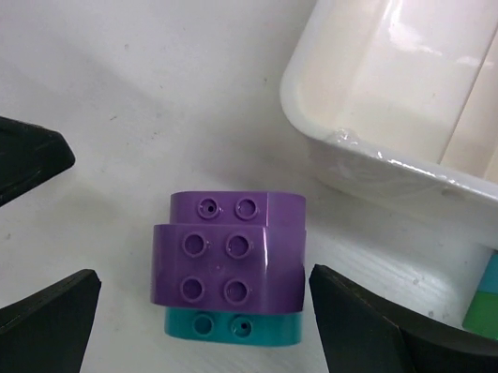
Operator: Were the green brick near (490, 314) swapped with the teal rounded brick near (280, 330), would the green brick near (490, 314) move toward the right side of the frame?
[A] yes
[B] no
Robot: [B] no
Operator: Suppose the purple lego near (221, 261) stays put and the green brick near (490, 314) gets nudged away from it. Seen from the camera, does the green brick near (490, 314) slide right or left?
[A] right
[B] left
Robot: [A] right
